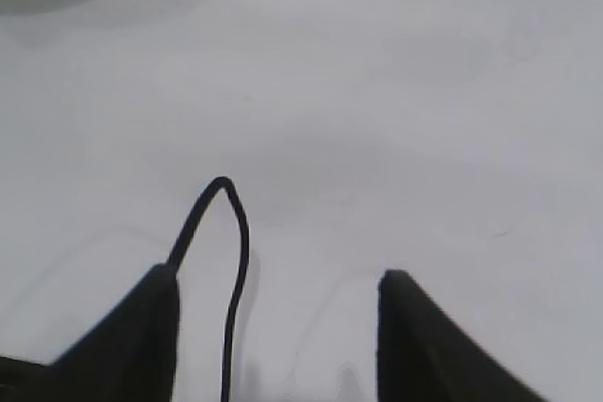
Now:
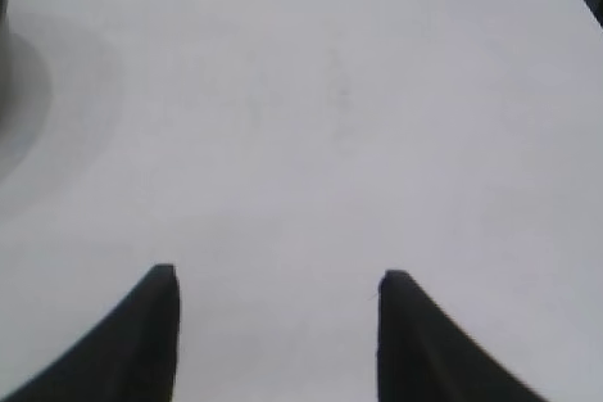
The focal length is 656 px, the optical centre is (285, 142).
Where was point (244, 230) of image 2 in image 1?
[374, 117]
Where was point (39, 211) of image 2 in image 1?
[160, 29]
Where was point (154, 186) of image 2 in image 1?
[287, 36]
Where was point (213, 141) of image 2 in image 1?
[364, 0]
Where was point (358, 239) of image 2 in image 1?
[498, 165]
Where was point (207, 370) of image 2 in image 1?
[300, 258]
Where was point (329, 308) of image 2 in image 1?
[444, 233]
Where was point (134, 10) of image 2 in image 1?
out of view
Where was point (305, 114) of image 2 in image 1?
out of view
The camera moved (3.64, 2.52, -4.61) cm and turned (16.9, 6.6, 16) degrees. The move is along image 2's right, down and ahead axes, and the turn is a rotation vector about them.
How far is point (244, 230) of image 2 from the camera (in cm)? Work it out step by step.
In image 1: (374, 117)
Lens distortion: small
Corrected for the turn = (374, 117) rotated by (-16.9, -6.6, -16) degrees = (317, 297)
Parallax in x = 317 − 244 = 73 px
Pixels from centre = 317 − 285 = 32 px
Depth = (focal length × move right − pixels from centre × move ahead) ÷ parallax = (656 × 3.64 − 32 × (-4.61)) ÷ 73 = (2387.84 − (-147.52)) ÷ 73 = 2535.36 ÷ 73 = 34.7 cm
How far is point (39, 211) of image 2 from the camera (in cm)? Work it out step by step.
In image 1: (160, 29)
Lens distortion: small
Corrected for the turn = (160, 29) rotated by (-16.9, -6.6, -16) degrees = (80, 272)
Parallax in y = 272 − 211 = 61 px
Pixels from centre = 272 − 142 = 130 px
Depth = (focal length × move down − pixels from centre × move ahead) ÷ parallax = (656 × 2.52 − 130 × (-4.61)) ÷ 61 = (1653.12 − (-599.3)) ÷ 61 = 2252.42 ÷ 61 = 36.9 cm
